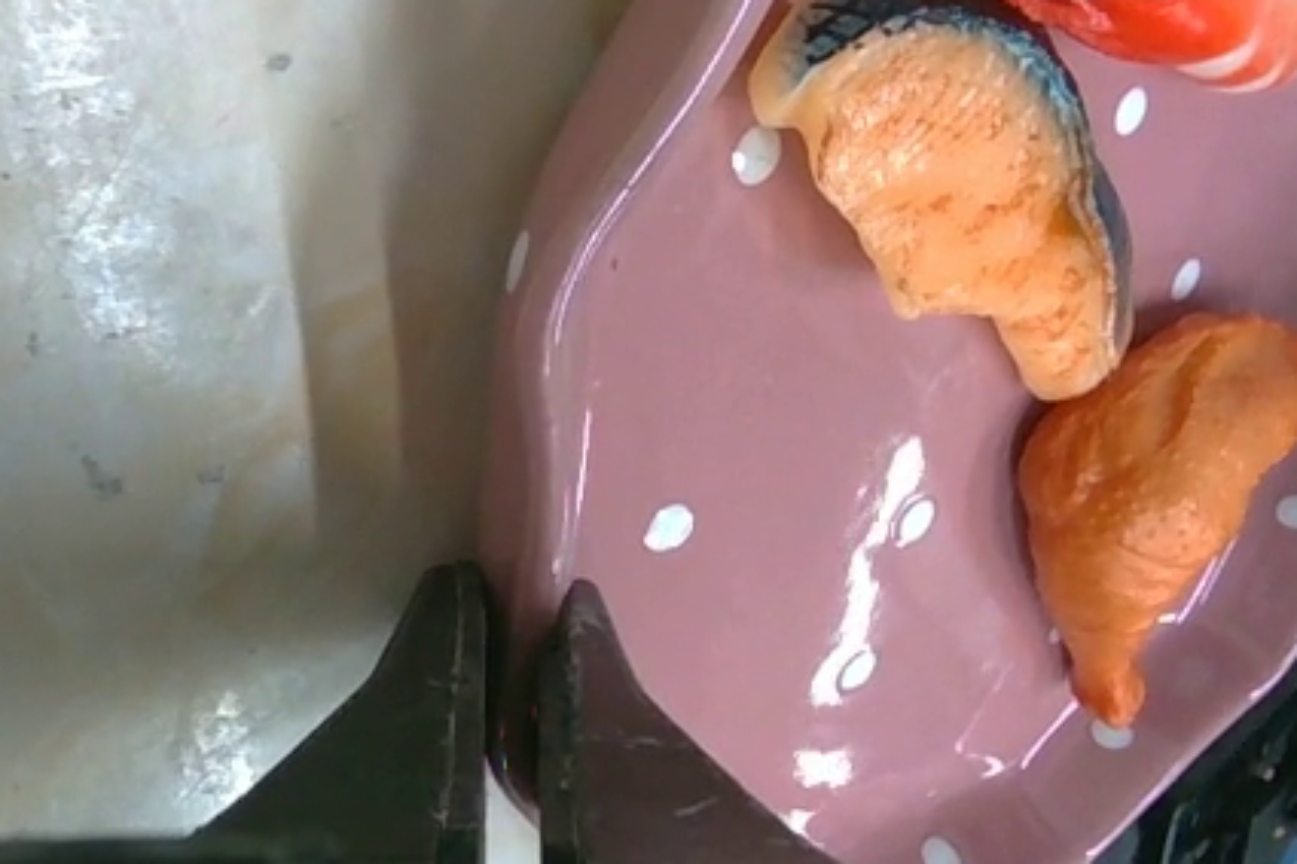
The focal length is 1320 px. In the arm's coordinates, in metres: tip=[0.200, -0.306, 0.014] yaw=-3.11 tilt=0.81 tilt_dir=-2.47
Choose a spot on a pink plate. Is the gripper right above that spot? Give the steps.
Pink plate: at (752, 444)
Where the gripper would land: (463, 578)
Offset right in the image: about 0.034 m
Offset up in the image: about 0.012 m
Image right, in the arm's axes = (cos(yaw), sin(yaw)) = (cos(-3.11), sin(-3.11)) = (-1.000, -0.032)
Image up, in the arm's axes = (-sin(yaw), cos(yaw)) = (0.032, -1.000)
Move = offset right * image right + offset up * image up = 0.034 * (-1.000, -0.032) + 0.012 * (0.032, -1.000) = (-0.034, -0.013) m
Goal = tip + move = (0.200, -0.306) + (-0.034, -0.013) = (0.166, -0.319) m
Length of the move = sqrt((-0.034)^2 + (-0.013)^2) = 0.036 m
Lined up (within 0.02 m)? 0.036 >= 0.02, so no
